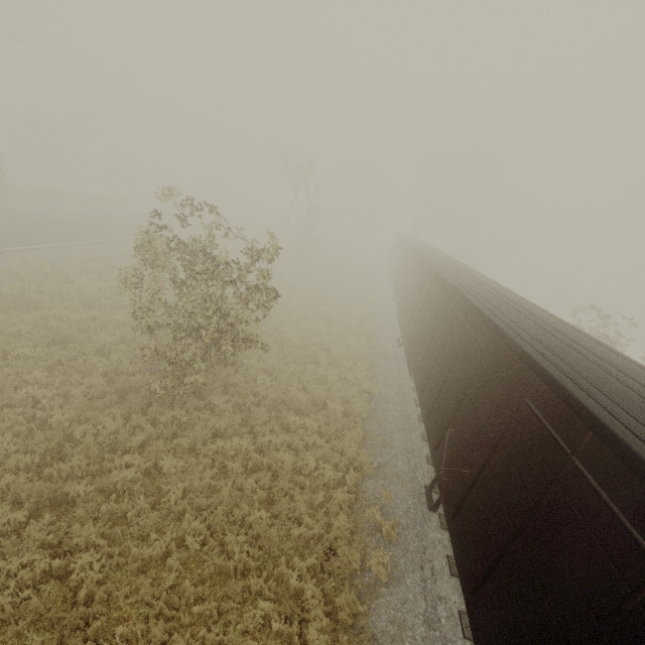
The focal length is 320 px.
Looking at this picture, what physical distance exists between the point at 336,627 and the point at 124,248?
70.6 ft

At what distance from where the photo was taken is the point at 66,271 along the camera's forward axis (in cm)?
1517

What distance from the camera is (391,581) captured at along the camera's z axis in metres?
6.31

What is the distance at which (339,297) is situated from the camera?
24.6m

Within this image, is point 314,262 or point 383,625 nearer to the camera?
point 383,625

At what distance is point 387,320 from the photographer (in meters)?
22.0

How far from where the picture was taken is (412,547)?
709 centimetres

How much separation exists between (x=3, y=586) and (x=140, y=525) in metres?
1.88

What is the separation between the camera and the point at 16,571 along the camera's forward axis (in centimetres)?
500

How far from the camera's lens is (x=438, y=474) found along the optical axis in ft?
24.1

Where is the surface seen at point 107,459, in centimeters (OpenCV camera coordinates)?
(-498, 316, 747)

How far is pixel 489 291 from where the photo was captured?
10109 millimetres

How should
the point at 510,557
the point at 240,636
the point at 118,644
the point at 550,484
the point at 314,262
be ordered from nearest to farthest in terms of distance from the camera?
the point at 550,484 → the point at 510,557 → the point at 118,644 → the point at 240,636 → the point at 314,262

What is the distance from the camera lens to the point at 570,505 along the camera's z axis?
376 centimetres

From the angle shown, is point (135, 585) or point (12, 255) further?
point (12, 255)

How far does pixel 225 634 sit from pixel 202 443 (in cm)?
412

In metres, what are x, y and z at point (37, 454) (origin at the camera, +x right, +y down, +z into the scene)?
(-6.06, 2.80, 6.86)

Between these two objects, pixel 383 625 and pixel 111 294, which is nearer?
pixel 383 625

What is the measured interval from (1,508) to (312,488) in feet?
19.9

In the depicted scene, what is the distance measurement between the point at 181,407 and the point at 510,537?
8.72 m

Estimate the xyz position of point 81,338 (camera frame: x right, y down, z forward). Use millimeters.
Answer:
(-8186, 530, 10938)

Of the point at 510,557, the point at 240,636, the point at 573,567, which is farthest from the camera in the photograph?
the point at 240,636
